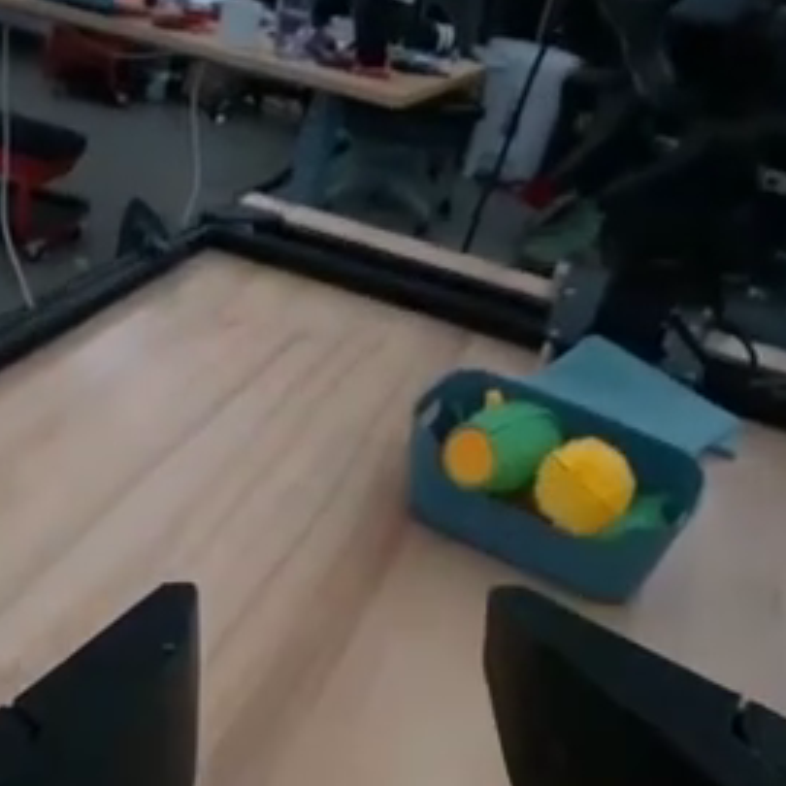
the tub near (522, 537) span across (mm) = 149
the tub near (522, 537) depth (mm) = 498
